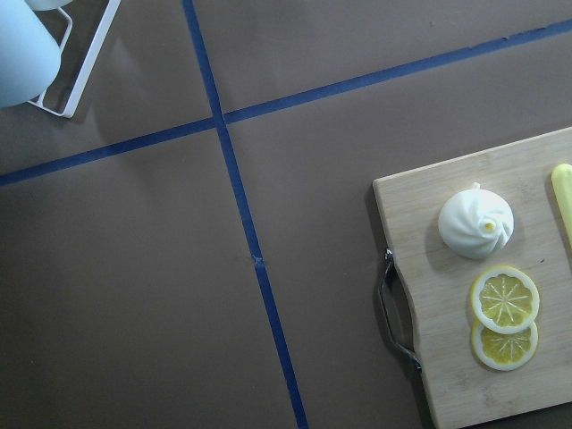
Input: Find the depth of pixel (348, 302). (in centimetres) Digits only.
Output: 38.5
Input: Camera distance of pixel (225, 387) (centimetres)? Digits only.
Output: 39.2
Input: What depth does the camera see pixel (410, 37) at (centimetres)? Digits only.
Output: 37.0
Input: please estimate depth for pixel (169, 311)
(in centimetres) Digits only.
Output: 38.8
Input: What's the distance to pixel (510, 136) from the camera position (centimetres)? Digits only.
Output: 37.3
Input: How far off is pixel (107, 415) from whoever took this picture (centimetres)? Digits only.
Output: 39.5
